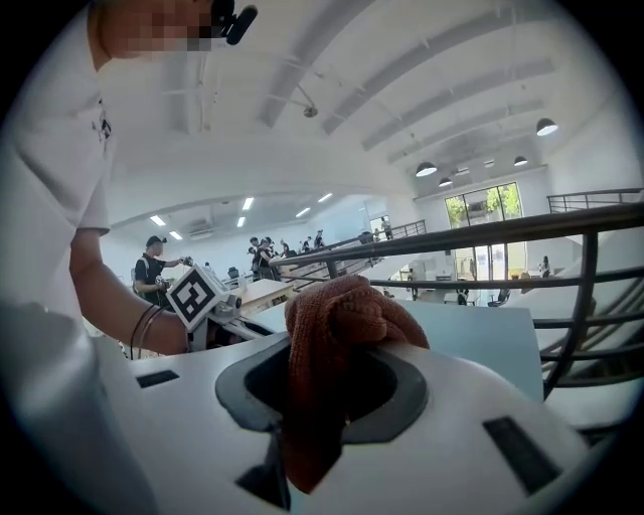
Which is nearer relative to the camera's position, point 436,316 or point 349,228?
point 436,316

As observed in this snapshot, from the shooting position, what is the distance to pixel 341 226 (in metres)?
6.586

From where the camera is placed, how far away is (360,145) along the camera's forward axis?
3.956 metres

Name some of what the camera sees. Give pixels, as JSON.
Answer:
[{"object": "cloth", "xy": [332, 332]}]

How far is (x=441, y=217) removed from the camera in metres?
6.030

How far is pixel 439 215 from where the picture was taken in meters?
6.074

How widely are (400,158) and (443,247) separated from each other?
18.388 feet

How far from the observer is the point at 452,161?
429.6cm

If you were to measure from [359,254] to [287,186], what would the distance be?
91.55 inches

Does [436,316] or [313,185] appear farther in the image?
[313,185]

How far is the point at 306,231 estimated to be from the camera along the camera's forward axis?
669.3 centimetres

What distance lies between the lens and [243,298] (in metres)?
1.461

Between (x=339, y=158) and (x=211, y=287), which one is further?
(x=339, y=158)

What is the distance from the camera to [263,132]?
2.301 m

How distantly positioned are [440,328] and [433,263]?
8.217 m

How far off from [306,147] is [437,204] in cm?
649.2

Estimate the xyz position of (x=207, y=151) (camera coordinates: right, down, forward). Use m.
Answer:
(-1.851, -1.657, 1.761)

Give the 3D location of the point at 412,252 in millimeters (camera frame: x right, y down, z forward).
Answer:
(416, -13, 662)
